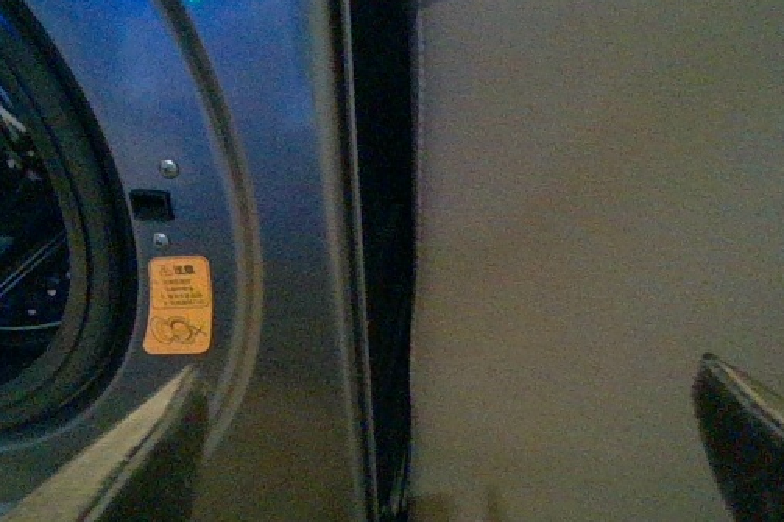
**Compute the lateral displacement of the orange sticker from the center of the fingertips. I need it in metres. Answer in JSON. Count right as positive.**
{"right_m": -0.102}

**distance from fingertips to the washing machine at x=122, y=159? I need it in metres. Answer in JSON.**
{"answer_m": 0.194}

